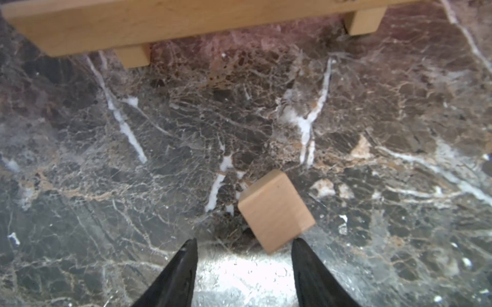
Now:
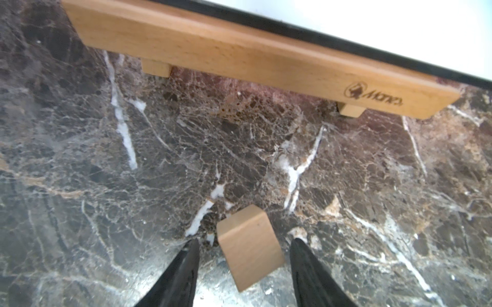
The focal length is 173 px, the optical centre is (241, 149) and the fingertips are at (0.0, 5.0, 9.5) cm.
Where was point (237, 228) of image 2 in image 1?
[255, 194]
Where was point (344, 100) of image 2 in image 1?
[341, 8]
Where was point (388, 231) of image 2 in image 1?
[442, 160]
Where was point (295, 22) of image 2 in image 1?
out of view
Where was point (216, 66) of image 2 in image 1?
[171, 27]
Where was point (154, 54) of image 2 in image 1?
[109, 38]
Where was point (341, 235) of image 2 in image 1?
[377, 177]
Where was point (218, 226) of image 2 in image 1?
[232, 196]
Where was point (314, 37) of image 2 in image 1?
out of view
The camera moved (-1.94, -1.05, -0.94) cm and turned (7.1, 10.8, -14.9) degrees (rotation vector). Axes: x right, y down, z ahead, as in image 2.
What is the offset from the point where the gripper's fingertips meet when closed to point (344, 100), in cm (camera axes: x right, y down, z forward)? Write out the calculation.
In image 1: (341, 8)
Lens distortion: small
With the camera's turn undone = (341, 8) rotated by (-7.1, -10.8, 14.9) degrees = (320, 72)
Shift in y = 72 − 100 = -28 px
Pixels from centre = 72 − 149 = -77 px
Depth = (focal length × move down − pixels from centre × move ahead) ÷ shift = (173 × (-1.05) − (-77) × (-0.94)) ÷ (-28) = (-181.65 − 72.38) ÷ (-28) = -254.03 ÷ (-28) = 9.1 cm
Right of the camera ≈ 5.4 cm
Down from the camera ≈ -2.4 cm
Offset = (right, down, depth) − fingertips = (5.4, -2.4, 9.1) − (0.0, 5.0, 9.5) = (5.4, -7.4, -0.4) cm
Between the fingers? no
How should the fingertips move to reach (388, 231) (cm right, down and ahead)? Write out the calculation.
In image 1: (442, 160)
Lens distortion: small
With the camera's turn undone = (442, 160) rotated by (-7.1, -10.8, 14.9) degrees = (373, 219)
Shift in x = 373 − 388 = -15 px
Pixels from centre = 373 − 241 = 132 px
Depth = (focal length × move right − pixels from centre × move ahead) ÷ shift = (173 × (-1.94) − 132 × (-0.94)) ÷ (-15) = (-335.62 − (-124.08)) ÷ (-15) = -211.54 ÷ (-15) = 14.1 cm
Right of the camera ≈ 12.0 cm
Down from the camera ≈ 6.3 cm
Offset = (right, down, depth) − fingertips = (12.0, 6.3, 14.1) − (0.0, 5.0, 9.5) = (12.0, 1.3, 4.6) cm
Between the fingers? no
